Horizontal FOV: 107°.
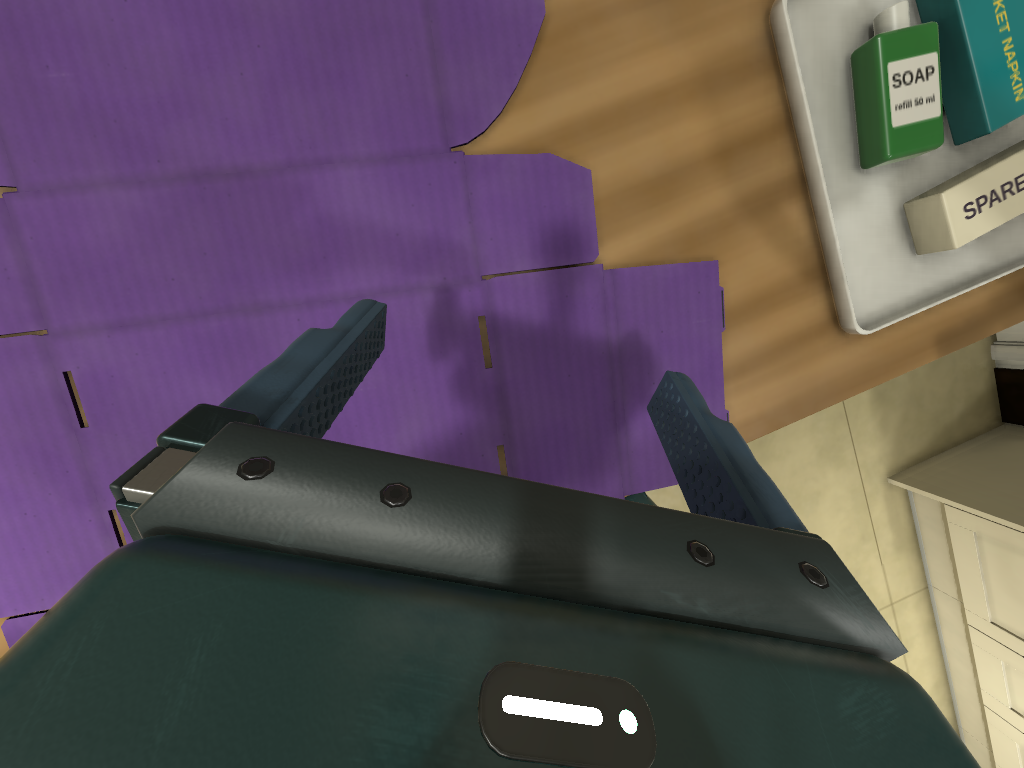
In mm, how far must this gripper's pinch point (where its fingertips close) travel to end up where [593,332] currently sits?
121

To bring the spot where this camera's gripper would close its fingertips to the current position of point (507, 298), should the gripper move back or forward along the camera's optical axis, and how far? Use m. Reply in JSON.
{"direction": "forward", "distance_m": 0.097}

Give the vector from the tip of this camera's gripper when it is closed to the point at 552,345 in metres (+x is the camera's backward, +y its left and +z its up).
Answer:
(-0.105, -0.022, 0.016)

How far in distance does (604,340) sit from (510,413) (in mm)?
82

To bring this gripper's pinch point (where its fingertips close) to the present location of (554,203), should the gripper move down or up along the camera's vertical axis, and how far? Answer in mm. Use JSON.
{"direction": "up", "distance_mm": 106}

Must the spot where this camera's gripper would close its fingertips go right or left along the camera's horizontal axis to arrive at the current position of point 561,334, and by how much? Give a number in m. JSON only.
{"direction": "right", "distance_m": 0.028}

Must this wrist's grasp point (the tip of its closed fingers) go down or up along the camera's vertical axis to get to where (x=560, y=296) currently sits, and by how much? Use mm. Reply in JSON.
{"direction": "up", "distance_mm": 48}

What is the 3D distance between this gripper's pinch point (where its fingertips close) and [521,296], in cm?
10.9

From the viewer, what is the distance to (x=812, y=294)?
27.8cm

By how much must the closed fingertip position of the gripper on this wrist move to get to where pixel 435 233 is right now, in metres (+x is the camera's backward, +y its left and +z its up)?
(-0.086, 0.053, 0.084)

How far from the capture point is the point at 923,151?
249mm

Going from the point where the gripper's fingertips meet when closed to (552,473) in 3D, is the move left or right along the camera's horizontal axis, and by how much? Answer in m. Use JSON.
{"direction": "right", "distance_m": 0.023}

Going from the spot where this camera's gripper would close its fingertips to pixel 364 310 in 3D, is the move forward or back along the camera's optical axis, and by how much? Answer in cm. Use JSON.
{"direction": "back", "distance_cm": 2.1}

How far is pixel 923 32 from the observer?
0.772 feet

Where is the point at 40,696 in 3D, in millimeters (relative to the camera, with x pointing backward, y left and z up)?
(-32, 40, -27)

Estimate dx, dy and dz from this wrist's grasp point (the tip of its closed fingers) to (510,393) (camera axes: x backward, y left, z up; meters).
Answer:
(-0.107, 0.006, -0.017)

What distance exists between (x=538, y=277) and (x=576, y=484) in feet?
0.484

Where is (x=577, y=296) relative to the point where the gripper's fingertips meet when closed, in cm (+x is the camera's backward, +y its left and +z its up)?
(-10.3, -3.9, 4.9)

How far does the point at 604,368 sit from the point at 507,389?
0.069m

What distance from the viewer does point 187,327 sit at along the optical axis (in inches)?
9.06
